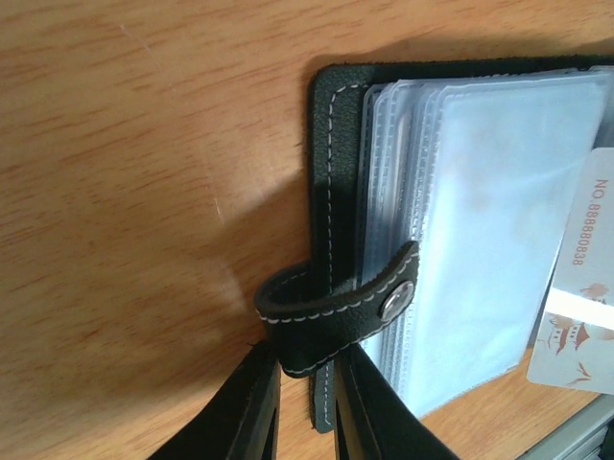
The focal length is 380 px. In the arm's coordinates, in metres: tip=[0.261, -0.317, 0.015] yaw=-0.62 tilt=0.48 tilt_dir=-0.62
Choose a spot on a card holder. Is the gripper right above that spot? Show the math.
Card holder: pixel (308, 330)
Going straight down, the gripper lands at: (297, 346)
Offset right in the picture: about -0.007 m (as if seen from straight overhead; perspective puts the point's pixel right of the landing spot)
Offset up in the picture: about 0.022 m
Picture right, in the arm's axes = (cos(yaw), sin(yaw)) = (cos(-0.62), sin(-0.62)) = (0.814, -0.581)
Picture up, in the arm's axes = (-sin(yaw), cos(yaw)) = (0.581, 0.814)
Move = offset right * picture right + offset up * picture up = -0.007 * (0.814, -0.581) + 0.022 * (0.581, 0.814) = (0.007, 0.022) m
Target = tip + move = (0.261, -0.317) + (0.007, 0.022) = (0.268, -0.295) m
Length of the move = sqrt(0.007^2 + 0.022^2) = 0.023 m
Lined up (within 0.02 m)? 0.023 >= 0.02, so no
